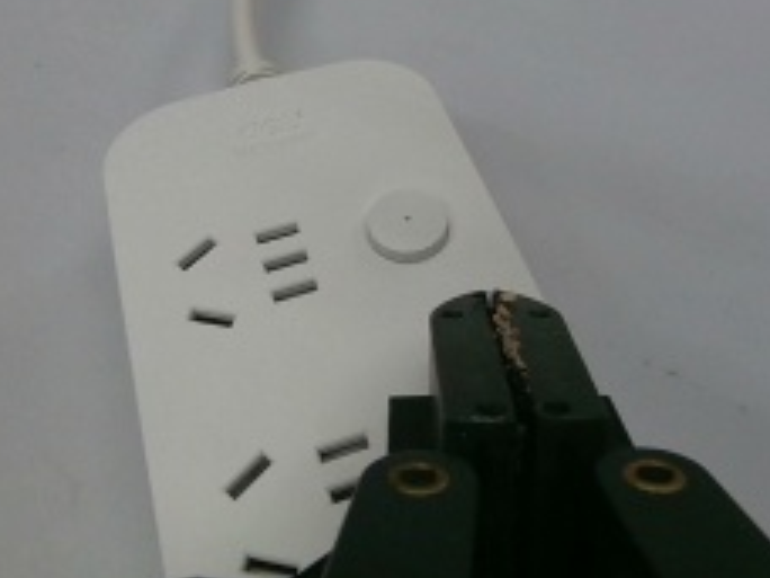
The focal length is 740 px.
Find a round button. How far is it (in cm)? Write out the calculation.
Location: (406, 221)
Edges: (366, 226), (447, 226)
Apparent span = 447 - 366 = 81 px
True span: about 1.4 cm
Distance = focal length * true span / apparent span = 740 * 1.4 / 81 = 12.8 cm
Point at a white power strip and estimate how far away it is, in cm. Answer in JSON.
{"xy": [309, 224], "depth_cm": 12.8}
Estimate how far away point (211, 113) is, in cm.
14.2
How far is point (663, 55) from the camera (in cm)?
19.2
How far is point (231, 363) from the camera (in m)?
0.115
